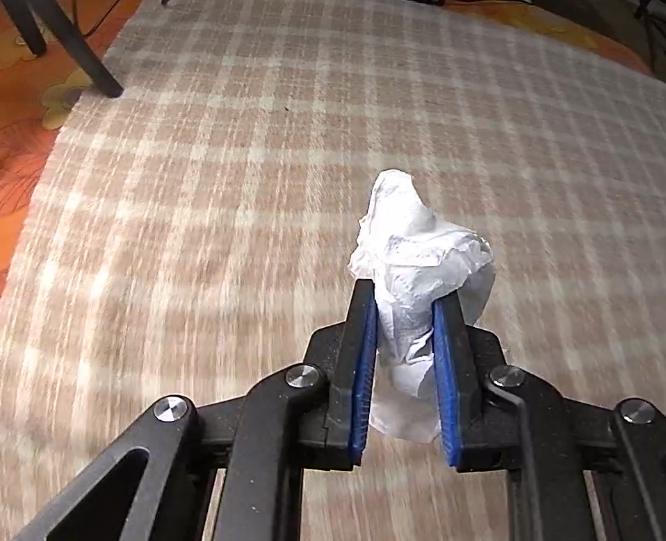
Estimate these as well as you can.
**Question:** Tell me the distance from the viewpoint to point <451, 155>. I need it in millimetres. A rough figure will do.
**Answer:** 292 mm or so.

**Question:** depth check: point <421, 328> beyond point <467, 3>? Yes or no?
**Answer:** No.

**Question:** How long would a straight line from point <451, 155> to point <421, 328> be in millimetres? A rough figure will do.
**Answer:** About 215 mm apart.

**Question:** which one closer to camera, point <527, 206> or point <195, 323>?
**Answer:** Going with point <195, 323>.

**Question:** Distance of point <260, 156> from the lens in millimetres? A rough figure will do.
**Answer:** Around 267 mm.

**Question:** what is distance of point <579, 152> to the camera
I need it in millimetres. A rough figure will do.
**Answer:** I'd say 321 mm.

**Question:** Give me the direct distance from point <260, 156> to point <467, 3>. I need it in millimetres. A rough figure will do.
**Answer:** Straight line: 360 mm.

